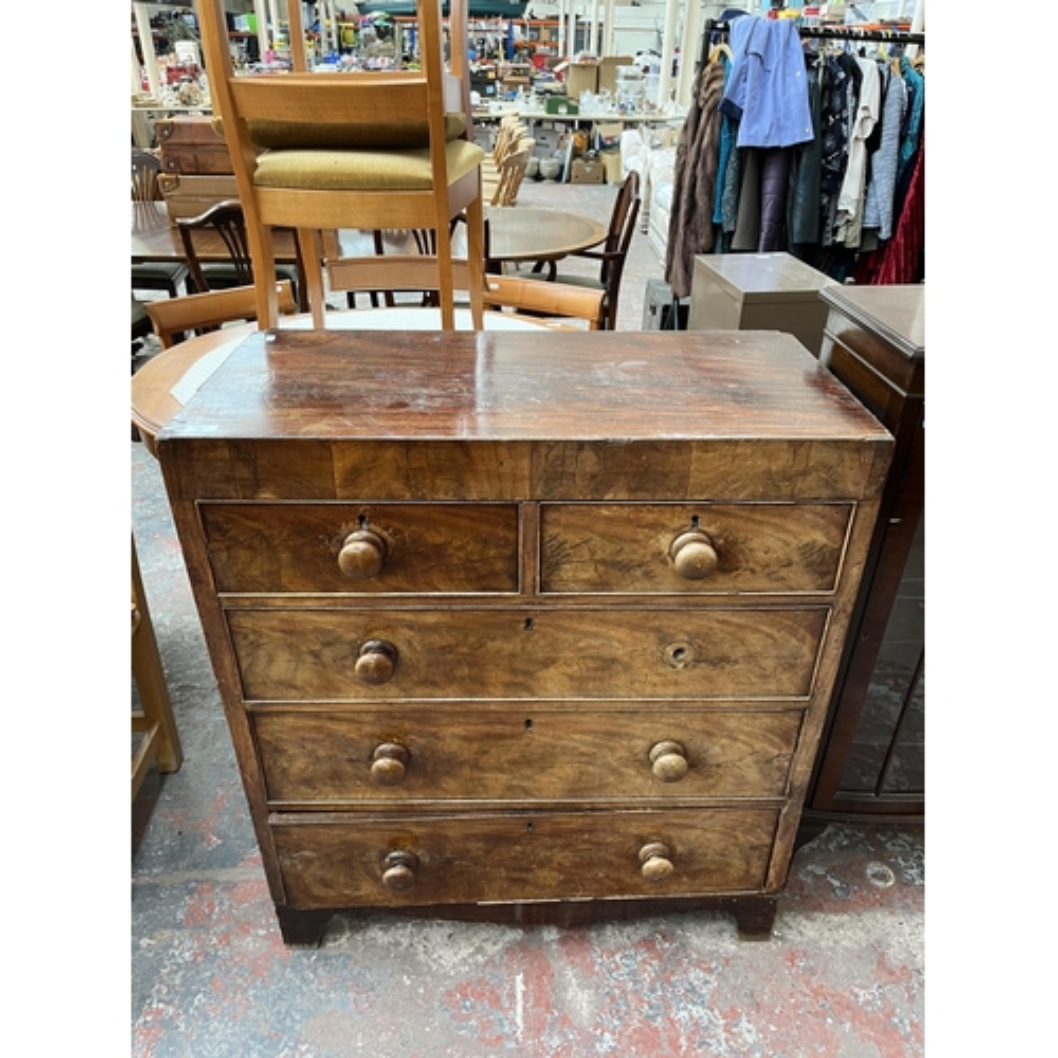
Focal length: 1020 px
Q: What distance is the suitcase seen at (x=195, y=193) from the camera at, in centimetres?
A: Estimated at 422.5 centimetres.
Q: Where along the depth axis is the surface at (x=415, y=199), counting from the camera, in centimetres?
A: Looks like 216.4 centimetres.
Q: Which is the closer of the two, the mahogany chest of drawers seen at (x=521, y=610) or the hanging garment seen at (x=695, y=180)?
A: The mahogany chest of drawers is closest.
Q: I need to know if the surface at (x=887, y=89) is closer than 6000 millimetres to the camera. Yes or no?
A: yes
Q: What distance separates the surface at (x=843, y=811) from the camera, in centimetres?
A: Looks like 203.9 centimetres.
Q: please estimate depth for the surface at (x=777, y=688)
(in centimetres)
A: It's roughly 169.5 centimetres from the lens.
